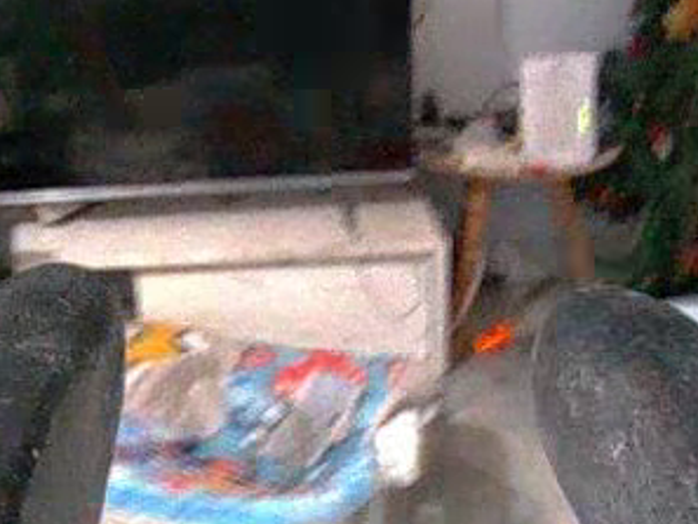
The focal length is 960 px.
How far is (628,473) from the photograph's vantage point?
0.268 ft

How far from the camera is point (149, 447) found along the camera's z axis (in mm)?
1082

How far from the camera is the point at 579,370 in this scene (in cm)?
9.3

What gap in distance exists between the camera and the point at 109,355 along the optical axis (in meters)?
0.091

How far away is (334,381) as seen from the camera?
1.299 metres

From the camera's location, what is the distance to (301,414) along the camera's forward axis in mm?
1275

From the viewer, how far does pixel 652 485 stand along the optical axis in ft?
0.256

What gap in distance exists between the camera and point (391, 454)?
40.10 inches

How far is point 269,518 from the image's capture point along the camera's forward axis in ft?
2.989
